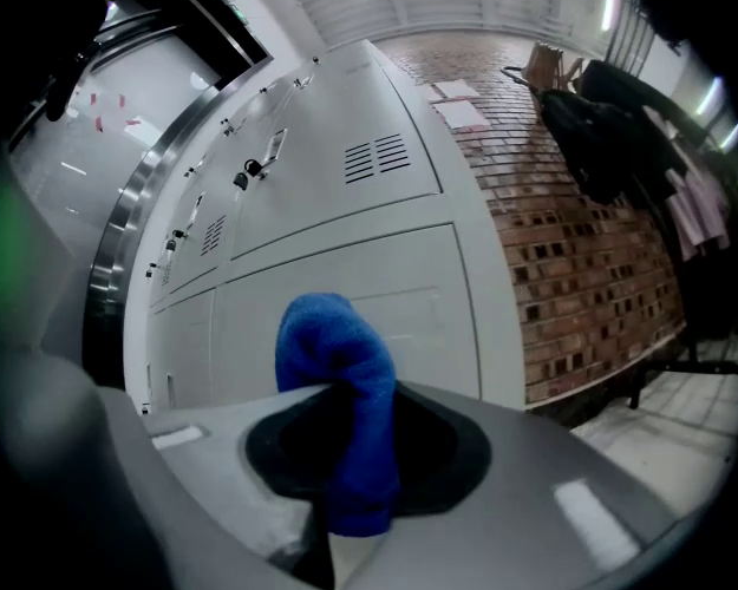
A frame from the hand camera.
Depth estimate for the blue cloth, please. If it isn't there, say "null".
about 89 millimetres
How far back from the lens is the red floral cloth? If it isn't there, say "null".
null
